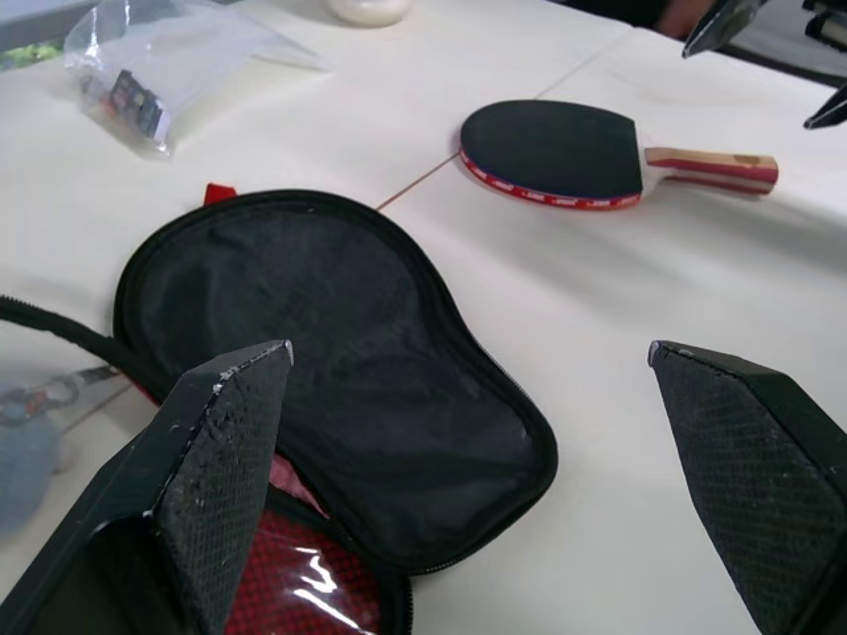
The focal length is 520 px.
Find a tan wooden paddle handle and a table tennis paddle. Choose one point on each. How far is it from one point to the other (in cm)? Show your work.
Tan wooden paddle handle: at (736, 172), depth ≈ 39.7 cm
Table tennis paddle: at (553, 152), depth ≈ 41.1 cm
Gap across the image ≈ 14.0 cm
Depth gap = 41.1 − 39.7 = 1.4 cm
Distance = √(gap across the image² + depth gap²) = √(14.0² + 1.4²) = 14.1 cm
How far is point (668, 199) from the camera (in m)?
0.397
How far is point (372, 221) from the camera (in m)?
0.339
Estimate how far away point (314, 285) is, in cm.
30.4
